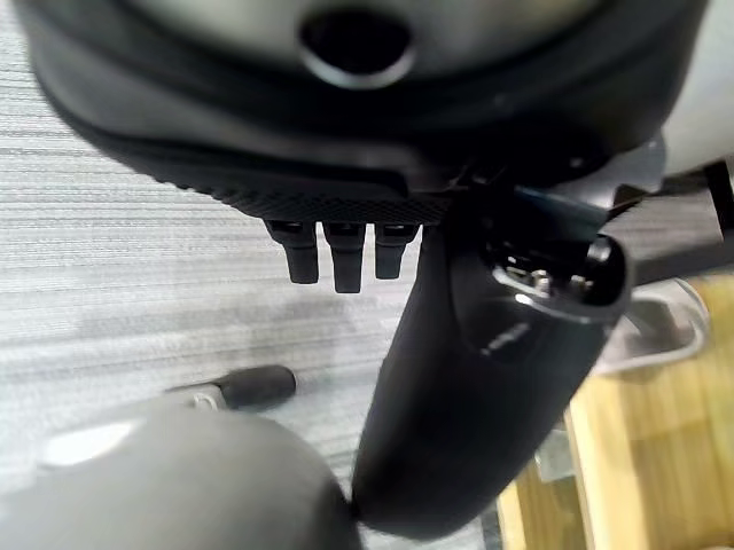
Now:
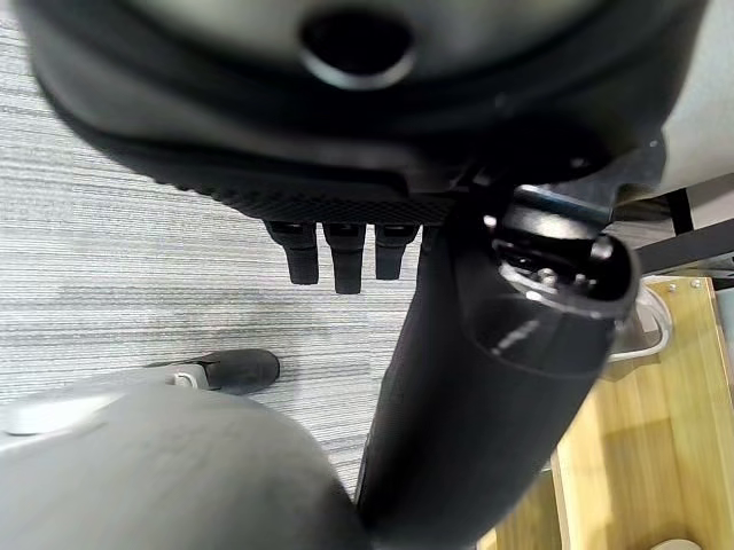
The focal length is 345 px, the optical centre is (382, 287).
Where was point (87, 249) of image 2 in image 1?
[101, 281]
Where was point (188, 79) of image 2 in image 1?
on the gripper
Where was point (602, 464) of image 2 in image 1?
[634, 473]
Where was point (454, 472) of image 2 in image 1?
on the gripper
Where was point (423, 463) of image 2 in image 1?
on the gripper
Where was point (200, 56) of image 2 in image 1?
on the gripper
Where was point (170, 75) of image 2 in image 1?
on the gripper
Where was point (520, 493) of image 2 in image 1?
on the gripper
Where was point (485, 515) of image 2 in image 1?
on the gripper
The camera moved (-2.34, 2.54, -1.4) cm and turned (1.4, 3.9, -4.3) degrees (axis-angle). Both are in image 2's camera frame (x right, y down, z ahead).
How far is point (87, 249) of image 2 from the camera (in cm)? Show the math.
Same point in image 1: (101, 281)
Lens distortion: small
Corrected for the turn = (101, 281) rotated by (-1.4, -3.9, 4.3) degrees = (61, 266)
Parallax in x = 61 − 87 = -26 px
Pixels from centre = 61 − 382 = -321 px
Depth = (focal length × move right − pixels from centre × move ahead) ÷ parallax = (345 × (-2.34) − (-321) × (-1.4)) ÷ (-26) = (-807.3 − 449.4) ÷ (-26) = -1256.7 ÷ (-26) = 48.3 cm
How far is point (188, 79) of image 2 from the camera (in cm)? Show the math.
Same point in image 1: it moves with the camera, so can't triangulate
Depth ≈ 4.4 cm
